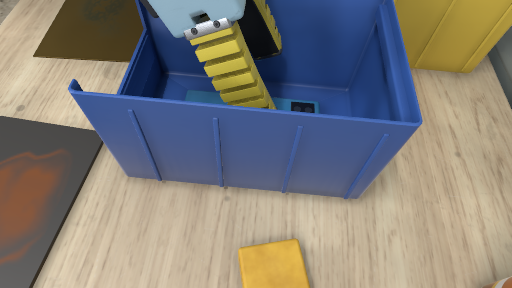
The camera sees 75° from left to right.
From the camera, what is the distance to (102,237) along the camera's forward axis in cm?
29.1

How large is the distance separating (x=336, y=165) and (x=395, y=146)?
0.159ft

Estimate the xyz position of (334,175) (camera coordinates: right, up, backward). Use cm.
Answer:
(6.6, -2.7, -28.3)

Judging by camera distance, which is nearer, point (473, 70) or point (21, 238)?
point (21, 238)

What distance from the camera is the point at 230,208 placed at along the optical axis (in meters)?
0.312

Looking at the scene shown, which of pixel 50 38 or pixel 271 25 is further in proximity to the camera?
pixel 50 38

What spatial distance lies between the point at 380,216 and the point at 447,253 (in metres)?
0.063

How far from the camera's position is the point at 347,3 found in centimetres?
30.8

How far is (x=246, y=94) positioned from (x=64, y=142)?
0.210 m

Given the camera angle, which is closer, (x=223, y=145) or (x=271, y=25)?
(x=223, y=145)

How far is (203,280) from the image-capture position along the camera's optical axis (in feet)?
0.905

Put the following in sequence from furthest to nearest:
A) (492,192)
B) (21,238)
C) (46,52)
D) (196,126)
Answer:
(46,52)
(492,192)
(21,238)
(196,126)

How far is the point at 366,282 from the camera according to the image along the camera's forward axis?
0.281 metres

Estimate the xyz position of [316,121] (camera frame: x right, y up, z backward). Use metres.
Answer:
(0.040, 0.015, -0.222)

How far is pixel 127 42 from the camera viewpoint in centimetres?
42.7

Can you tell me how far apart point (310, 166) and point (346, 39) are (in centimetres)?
14.9

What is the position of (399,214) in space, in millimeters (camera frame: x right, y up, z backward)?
(135, -67, -316)

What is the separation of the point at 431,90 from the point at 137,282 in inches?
15.04

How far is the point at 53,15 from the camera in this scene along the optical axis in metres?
0.453

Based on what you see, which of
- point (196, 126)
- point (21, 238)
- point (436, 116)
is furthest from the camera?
point (436, 116)

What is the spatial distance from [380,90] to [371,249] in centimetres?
14.0

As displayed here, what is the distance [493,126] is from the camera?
0.381m

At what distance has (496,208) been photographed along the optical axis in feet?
1.063
